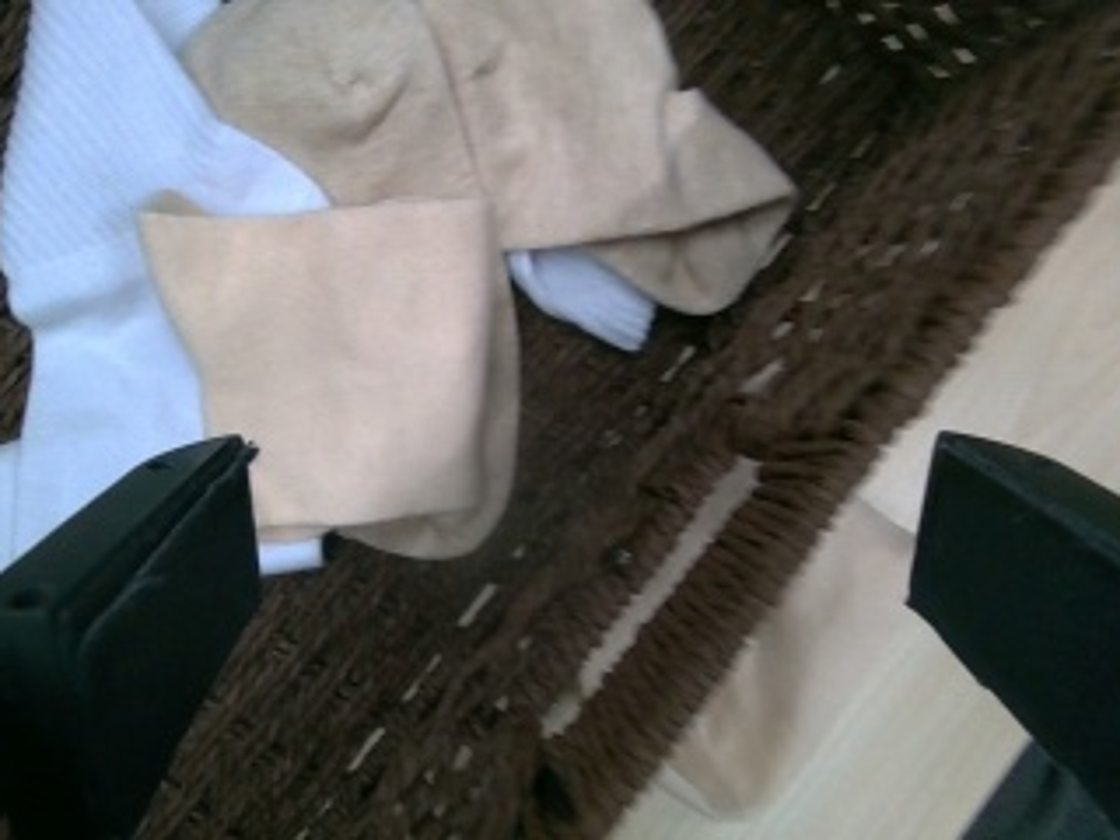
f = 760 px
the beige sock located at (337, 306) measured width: 8.7 cm
